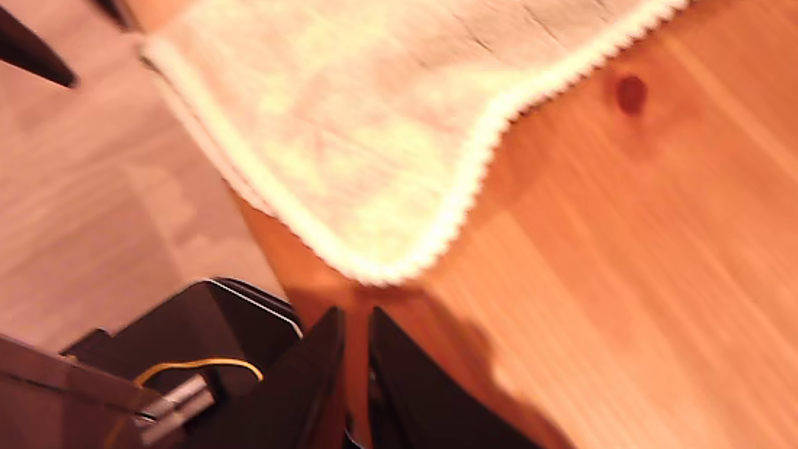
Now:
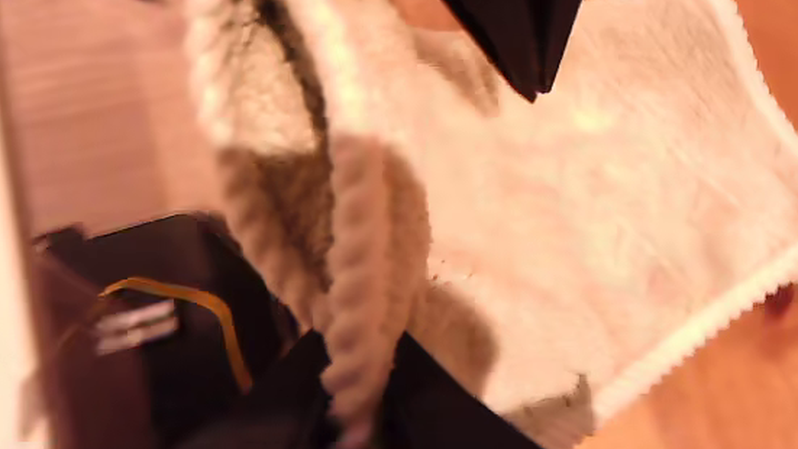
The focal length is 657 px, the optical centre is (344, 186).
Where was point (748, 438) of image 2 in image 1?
[636, 238]
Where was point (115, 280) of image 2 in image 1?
[146, 369]
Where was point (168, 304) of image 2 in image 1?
[200, 378]
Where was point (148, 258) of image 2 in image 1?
[171, 336]
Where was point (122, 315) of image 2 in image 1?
[161, 399]
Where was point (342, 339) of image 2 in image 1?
moved
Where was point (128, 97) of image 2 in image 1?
[122, 196]
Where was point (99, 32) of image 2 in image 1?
[82, 146]
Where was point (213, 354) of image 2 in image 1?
hidden
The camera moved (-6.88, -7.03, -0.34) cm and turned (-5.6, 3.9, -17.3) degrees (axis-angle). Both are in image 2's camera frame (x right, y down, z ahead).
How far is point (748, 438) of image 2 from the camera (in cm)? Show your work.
Match in image 1: (636, 238)
Lens distortion: small
Corrected for the turn = (636, 238) rotated by (5.6, -3.9, 17.3) degrees = (564, 249)
Shift in y = 249 - 438 = -189 px
Pixels from centre = 249 - 186 = 63 px
Depth = (focal length * move down - pixels from centre * move ahead) / shift = (657 * (-7.03) - 63 * (-0.34)) / (-189) = (-4618.71 - (-21.42)) / (-189) = -4597.29 / (-189) = 24.3 cm
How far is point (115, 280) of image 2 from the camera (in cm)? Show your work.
Match in image 1: (146, 369)
Lens distortion: small
Corrected for the turn = (146, 369) rotated by (5.6, -3.9, 17.3) degrees = (64, 232)
Shift in x = 64 - 115 = -51 px
Pixels from centre = 64 - 344 = -280 px
Depth = (focal length * move right - pixels from centre * move ahead) / shift = (657 * (-6.88) - (-280) * (-0.34)) / (-51) = (-4520.16 - 95.2) / (-51) = -4615.36 / (-51) = 90.5 cm
